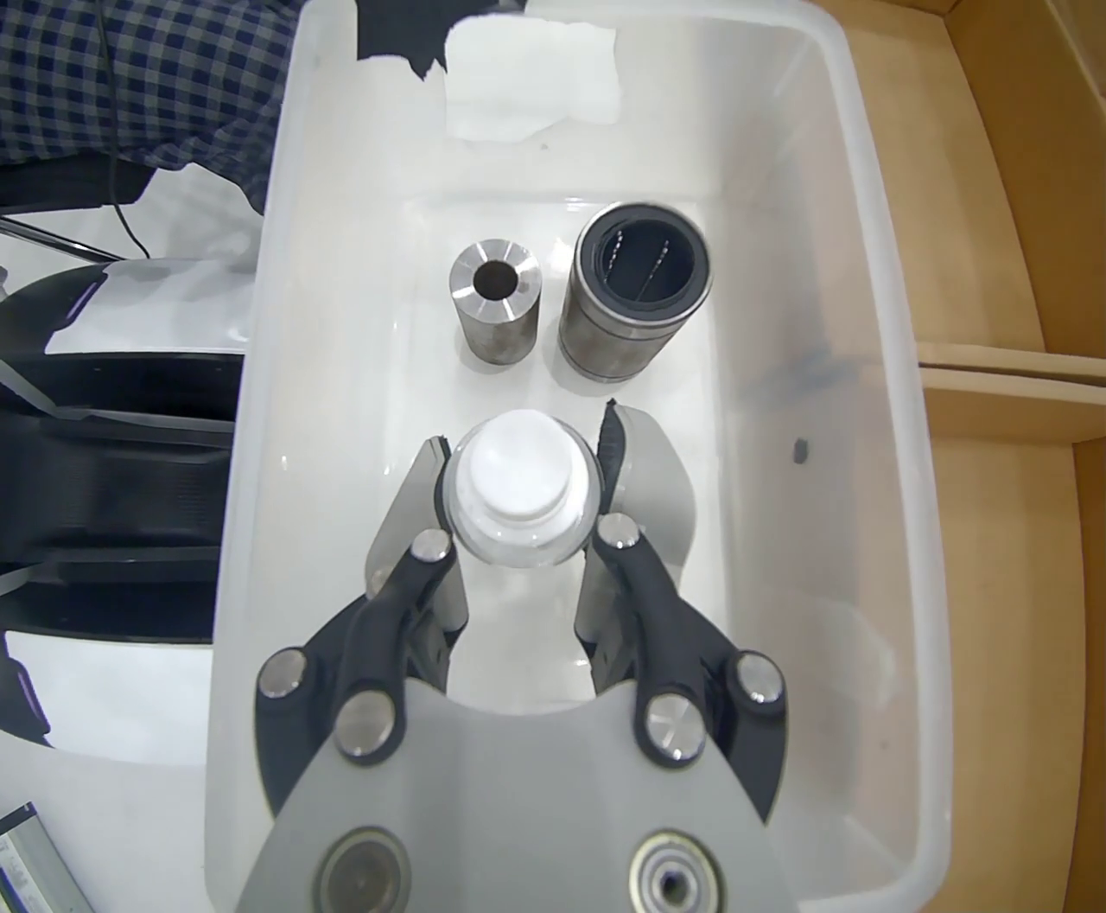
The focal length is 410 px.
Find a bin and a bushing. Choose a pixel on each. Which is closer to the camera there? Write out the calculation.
Bin: at (872, 260), depth ~ 12.3 cm
Bushing: at (496, 299), depth ~ 18.0 cm
Comparison: 12.3 < 18.0
Closer: bin
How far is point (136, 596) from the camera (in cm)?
46.1
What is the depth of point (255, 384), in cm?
11.2
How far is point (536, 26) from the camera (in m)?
0.144
